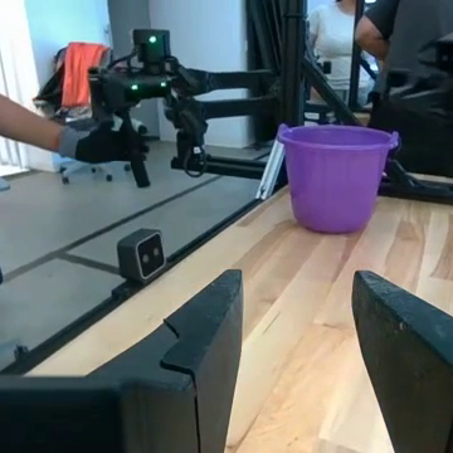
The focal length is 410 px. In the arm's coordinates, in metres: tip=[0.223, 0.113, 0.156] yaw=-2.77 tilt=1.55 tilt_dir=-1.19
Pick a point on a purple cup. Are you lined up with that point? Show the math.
Purple cup: pixel (335, 178)
Going straight down, the gripper lands: below the picture
Gap right in the picture ~ 0.071 m
Gap up in the picture ~ 0.424 m
Picture right, in the arm's axes = (cos(yaw), sin(yaw)) = (cos(-2.77), sin(-2.77)) = (-0.932, -0.363)
Picture up, in the arm's axes = (-sin(yaw), cos(yaw)) = (0.363, -0.932)
Move = gap right * picture right + gap up * picture up = 0.071 * (-0.932, -0.363) + 0.424 * (0.363, -0.932) = (0.088, -0.421) m
Target = tip + move = (0.223, 0.113) + (0.088, -0.421) = (0.311, -0.308) m
Length of the move = sqrt(0.088**2 + (-0.421)**2) = 0.430 m
Lined up (within 0.02 m)? 0.430 >= 0.02, so no
